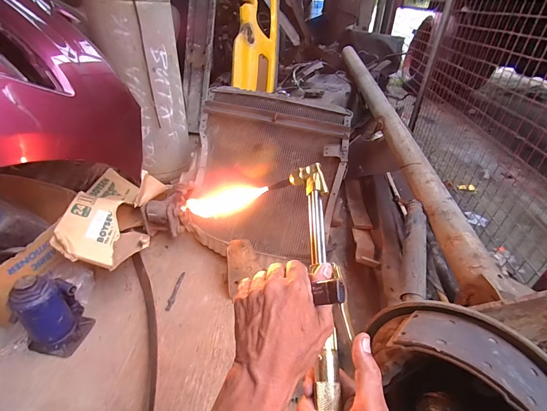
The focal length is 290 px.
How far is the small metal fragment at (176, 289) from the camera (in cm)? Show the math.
Opposite edges: (184, 271), (166, 311)
Real size: about 13.5 cm
Size in the image = sqrt((184 - 166)^2 + (311 - 271)^2) = 44 px
Depth = focal length * real size / size in the image = 290 * 13.5 / 44 = 89.0 cm
